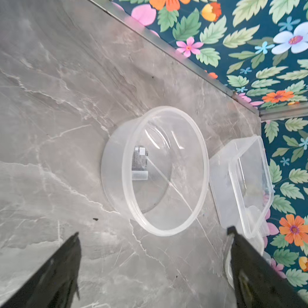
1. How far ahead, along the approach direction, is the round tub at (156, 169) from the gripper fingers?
21.8 cm
